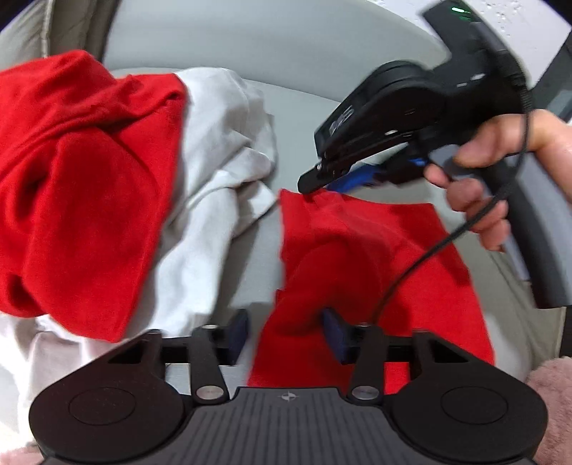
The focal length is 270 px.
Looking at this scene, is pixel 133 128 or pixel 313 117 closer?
pixel 133 128

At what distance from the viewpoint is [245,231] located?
0.749 ft

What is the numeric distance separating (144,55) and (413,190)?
0.603 meters

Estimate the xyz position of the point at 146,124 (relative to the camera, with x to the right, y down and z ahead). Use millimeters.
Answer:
(-92, -82, 144)

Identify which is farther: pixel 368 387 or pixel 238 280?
pixel 238 280

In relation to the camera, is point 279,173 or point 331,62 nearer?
point 279,173

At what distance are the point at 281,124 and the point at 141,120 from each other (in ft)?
0.795

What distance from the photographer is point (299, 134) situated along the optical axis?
34.8 centimetres

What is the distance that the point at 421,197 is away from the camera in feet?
1.191

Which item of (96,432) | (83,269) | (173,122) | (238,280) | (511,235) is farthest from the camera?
(238,280)

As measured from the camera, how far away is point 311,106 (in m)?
0.416

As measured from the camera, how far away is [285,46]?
1.419ft

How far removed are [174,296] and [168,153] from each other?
9.0 cm

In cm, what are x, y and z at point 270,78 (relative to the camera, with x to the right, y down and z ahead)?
(-3.3, -35.7, 47.5)

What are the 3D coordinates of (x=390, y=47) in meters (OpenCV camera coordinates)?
(0.231, -0.450, 0.430)

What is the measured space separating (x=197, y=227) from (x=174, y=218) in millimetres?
18

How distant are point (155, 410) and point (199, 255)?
0.108 m

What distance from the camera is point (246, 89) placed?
9.11 inches

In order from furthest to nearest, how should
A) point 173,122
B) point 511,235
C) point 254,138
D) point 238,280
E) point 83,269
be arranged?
point 254,138 > point 238,280 > point 173,122 > point 511,235 > point 83,269

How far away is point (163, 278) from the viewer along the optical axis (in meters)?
0.137

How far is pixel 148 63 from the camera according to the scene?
0.413m

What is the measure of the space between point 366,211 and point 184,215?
0.198 m

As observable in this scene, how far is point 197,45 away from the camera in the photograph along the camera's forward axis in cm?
41.1
